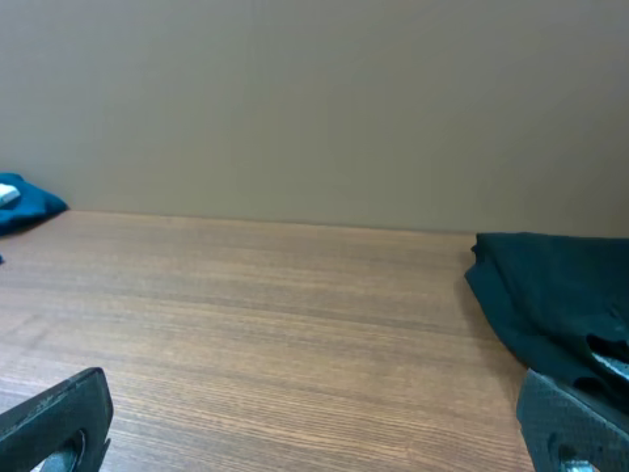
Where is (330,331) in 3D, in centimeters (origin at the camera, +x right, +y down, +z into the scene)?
(1.6, 9.4, 42.0)

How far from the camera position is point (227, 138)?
62.4cm

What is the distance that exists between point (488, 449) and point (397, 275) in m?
0.240

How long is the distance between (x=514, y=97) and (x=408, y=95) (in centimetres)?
12.7

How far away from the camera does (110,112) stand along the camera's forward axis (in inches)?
25.52

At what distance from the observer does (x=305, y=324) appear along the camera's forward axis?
1.413ft

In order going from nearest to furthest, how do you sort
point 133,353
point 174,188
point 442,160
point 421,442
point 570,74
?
point 421,442 → point 133,353 → point 570,74 → point 442,160 → point 174,188

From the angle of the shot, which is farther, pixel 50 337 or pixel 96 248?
pixel 96 248

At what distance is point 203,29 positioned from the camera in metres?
0.555

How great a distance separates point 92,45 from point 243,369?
1.688 ft

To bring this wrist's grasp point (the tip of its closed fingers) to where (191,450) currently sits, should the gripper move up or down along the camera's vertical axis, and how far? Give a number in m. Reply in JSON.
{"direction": "down", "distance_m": 0.118}

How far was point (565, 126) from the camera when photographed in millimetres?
510

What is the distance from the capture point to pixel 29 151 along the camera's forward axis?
72.4cm

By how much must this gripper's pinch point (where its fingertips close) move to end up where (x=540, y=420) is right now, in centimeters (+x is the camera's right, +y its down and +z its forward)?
(4.5, 0.3, -0.9)

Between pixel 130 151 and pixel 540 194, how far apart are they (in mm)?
609

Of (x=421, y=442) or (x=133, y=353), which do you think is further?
(x=133, y=353)

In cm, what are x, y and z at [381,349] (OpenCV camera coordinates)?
(6.3, 10.5, 39.2)

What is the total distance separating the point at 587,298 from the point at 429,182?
0.888 feet

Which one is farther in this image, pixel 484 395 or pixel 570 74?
pixel 570 74

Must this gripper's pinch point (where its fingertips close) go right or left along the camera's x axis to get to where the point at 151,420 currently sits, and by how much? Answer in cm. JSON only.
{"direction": "left", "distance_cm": 12.8}

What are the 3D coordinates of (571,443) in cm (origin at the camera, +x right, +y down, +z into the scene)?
(4.7, 3.8, 7.6)

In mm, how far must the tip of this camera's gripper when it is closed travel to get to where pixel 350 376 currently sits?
283

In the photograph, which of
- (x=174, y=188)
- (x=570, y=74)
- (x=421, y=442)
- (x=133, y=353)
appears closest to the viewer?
(x=421, y=442)

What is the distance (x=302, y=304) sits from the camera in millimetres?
463

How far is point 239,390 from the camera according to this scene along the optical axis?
0.354m

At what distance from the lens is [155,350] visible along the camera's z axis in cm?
40.5

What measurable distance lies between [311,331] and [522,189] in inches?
13.79
